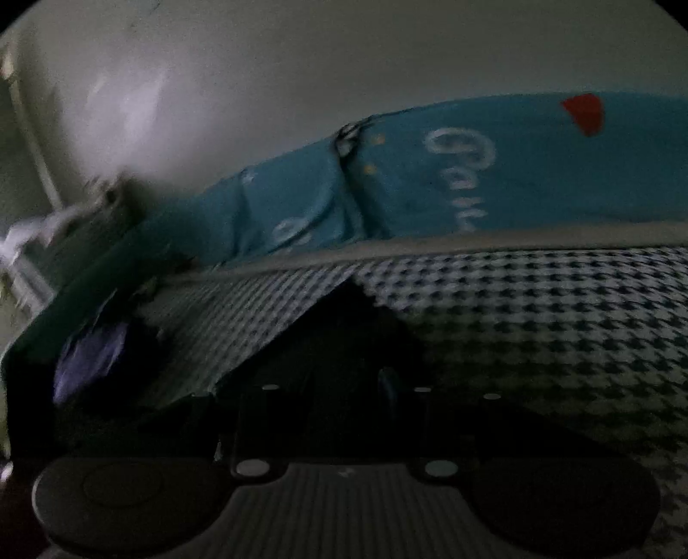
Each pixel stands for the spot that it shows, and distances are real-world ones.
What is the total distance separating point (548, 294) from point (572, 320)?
0.137 feet

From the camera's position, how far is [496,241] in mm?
348

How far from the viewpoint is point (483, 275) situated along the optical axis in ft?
1.042

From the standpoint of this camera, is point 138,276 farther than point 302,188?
Yes

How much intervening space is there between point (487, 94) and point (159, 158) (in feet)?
2.564

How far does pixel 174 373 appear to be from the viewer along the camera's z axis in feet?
1.340

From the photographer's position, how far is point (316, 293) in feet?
1.384

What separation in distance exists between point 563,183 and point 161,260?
0.882 m

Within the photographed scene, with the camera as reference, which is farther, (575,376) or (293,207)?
(293,207)

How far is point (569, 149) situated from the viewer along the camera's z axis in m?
0.272

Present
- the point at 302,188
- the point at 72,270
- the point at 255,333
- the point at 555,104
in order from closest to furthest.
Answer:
the point at 555,104 < the point at 255,333 < the point at 302,188 < the point at 72,270

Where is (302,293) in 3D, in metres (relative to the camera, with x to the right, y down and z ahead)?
(-0.057, -0.004, 0.436)

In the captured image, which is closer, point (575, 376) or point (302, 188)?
point (575, 376)

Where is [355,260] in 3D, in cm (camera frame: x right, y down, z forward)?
(1.5, -5.0, 44.6)

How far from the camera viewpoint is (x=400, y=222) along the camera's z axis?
16.51 inches

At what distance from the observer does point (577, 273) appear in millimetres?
260

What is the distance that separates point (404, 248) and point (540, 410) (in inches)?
10.79

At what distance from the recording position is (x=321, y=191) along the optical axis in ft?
1.525

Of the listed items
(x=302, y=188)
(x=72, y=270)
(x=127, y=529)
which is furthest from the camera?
(x=72, y=270)

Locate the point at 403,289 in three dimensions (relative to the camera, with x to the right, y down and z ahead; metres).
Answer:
(0.065, -0.009, 0.356)

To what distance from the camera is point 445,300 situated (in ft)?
1.033

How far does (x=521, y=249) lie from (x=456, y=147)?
0.476 feet

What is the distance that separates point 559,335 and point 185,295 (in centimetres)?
64.6
